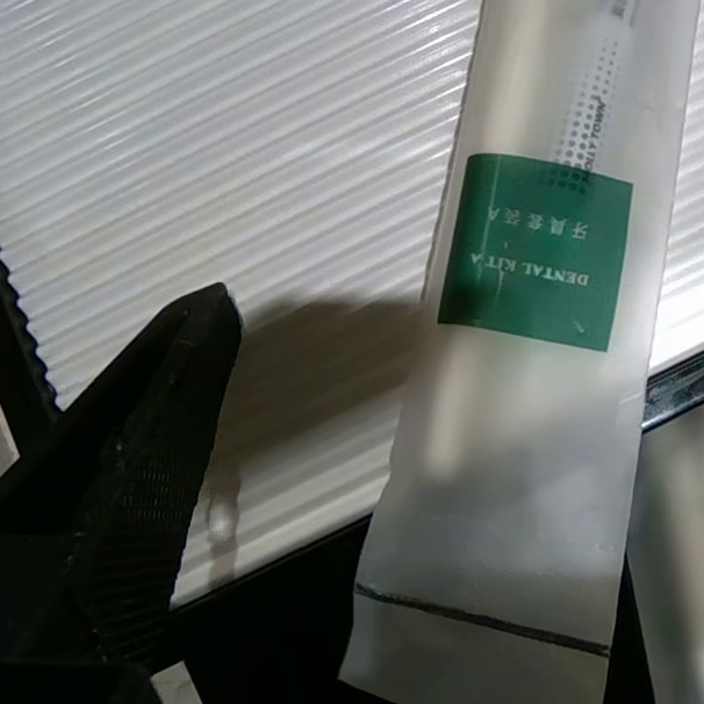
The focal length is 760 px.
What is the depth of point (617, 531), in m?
0.114
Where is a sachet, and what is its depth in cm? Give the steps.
Location: (538, 250)
Endpoints: (423, 302), (650, 338)
Apparent size = √((650 − 423)² + (338 − 302)²) = 230 px
Actual size ≈ 3.7 cm
Depth = focal length × actual size ÷ apparent size = 760 × 3.7 ÷ 230 = 12.2 cm
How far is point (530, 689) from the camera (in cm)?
11.2
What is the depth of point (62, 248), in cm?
13.6
